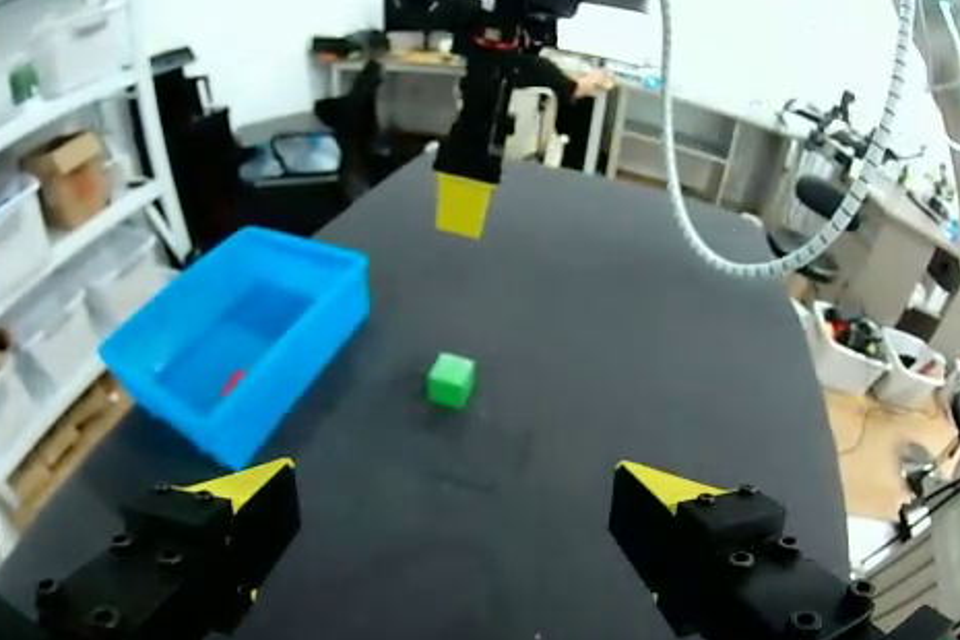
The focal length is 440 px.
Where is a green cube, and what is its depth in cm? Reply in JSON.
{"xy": [451, 382], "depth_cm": 34.7}
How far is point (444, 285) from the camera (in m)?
0.498
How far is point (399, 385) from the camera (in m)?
0.379
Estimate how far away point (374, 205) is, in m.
0.659
